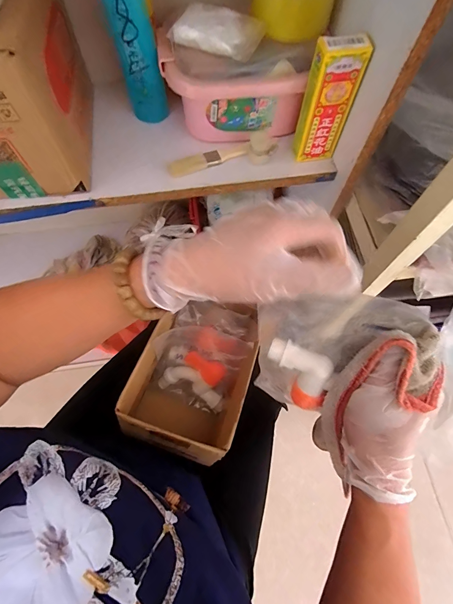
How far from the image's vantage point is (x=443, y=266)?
0.37m

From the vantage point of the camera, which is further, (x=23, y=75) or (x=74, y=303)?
(x=23, y=75)

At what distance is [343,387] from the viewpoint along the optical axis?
9.74 inches

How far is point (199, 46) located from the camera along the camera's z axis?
1.149 ft

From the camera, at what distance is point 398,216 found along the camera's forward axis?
0.35 metres

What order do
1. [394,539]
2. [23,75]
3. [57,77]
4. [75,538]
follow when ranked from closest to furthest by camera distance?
[75,538]
[394,539]
[23,75]
[57,77]

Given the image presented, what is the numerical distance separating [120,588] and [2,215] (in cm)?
41.0

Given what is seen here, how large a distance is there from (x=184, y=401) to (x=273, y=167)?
34.9 centimetres

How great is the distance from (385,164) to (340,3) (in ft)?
0.61

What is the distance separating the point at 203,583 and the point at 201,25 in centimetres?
49.2

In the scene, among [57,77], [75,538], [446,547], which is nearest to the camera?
[75,538]

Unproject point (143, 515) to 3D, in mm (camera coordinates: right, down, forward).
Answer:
(-59, 151, 227)

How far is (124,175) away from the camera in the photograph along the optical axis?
0.45 metres

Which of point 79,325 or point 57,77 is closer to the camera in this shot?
point 79,325

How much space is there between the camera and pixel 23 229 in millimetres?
800

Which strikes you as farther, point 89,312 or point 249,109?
point 249,109

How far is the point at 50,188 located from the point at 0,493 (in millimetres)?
334

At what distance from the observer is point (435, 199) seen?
0.29 metres

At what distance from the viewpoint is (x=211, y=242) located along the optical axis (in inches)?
8.84

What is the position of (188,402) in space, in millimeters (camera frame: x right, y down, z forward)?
(-55, 143, 458)

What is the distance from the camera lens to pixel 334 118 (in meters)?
0.38

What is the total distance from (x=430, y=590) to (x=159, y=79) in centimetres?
130.7

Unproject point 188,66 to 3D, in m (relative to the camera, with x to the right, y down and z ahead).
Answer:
(-0.043, -0.270, 0.368)
